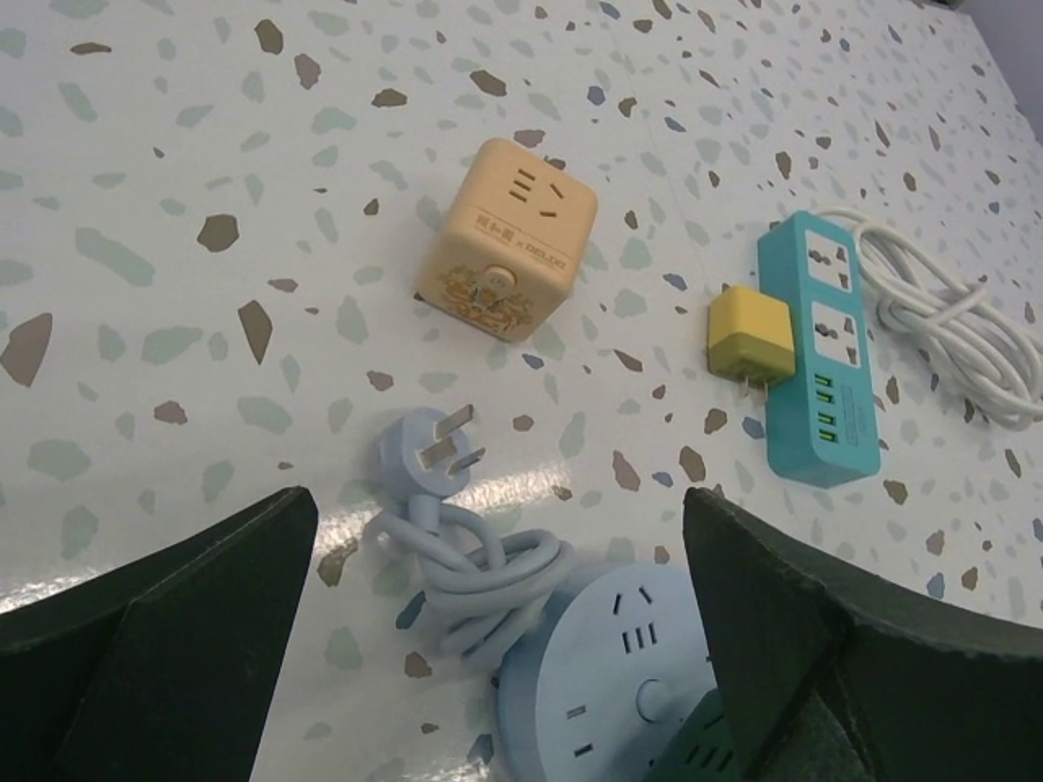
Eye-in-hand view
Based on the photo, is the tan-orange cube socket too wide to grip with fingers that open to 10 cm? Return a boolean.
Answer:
False
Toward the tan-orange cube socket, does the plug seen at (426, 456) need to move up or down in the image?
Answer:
Up
